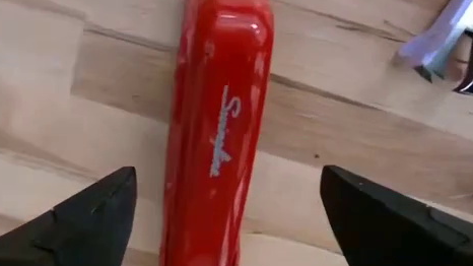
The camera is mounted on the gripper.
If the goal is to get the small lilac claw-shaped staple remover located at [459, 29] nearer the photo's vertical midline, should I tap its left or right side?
Right
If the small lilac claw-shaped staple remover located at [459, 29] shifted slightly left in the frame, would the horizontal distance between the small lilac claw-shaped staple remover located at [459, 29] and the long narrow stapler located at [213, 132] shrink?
Yes
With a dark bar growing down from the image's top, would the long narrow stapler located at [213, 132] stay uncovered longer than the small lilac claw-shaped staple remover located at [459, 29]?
Yes
